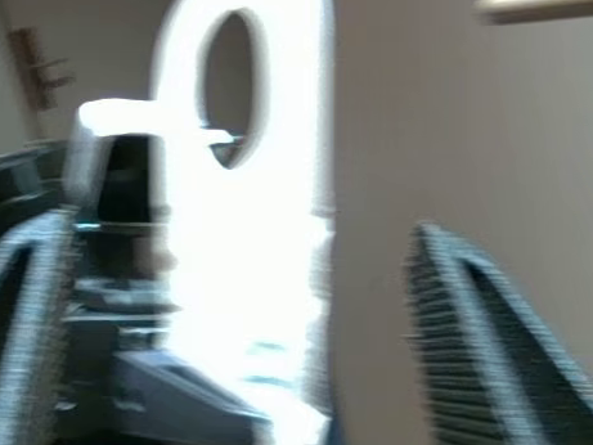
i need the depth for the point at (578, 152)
524mm
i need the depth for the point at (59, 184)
345mm
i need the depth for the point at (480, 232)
670mm
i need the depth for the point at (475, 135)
639mm
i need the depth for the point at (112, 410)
299mm
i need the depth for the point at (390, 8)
714mm
